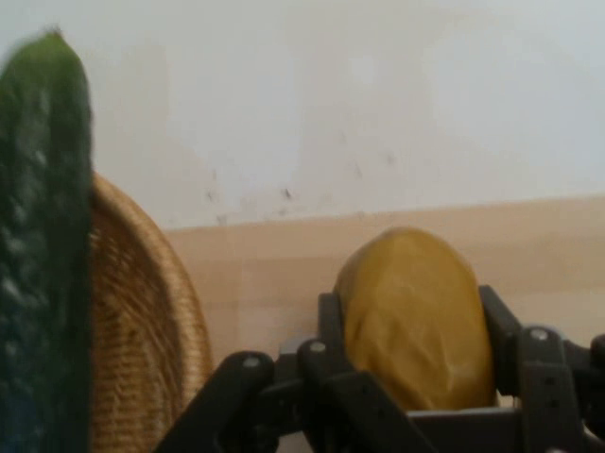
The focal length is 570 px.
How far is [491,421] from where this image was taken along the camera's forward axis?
0.363 ft

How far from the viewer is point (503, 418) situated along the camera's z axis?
111 mm

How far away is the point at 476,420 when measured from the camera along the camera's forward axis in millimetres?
111
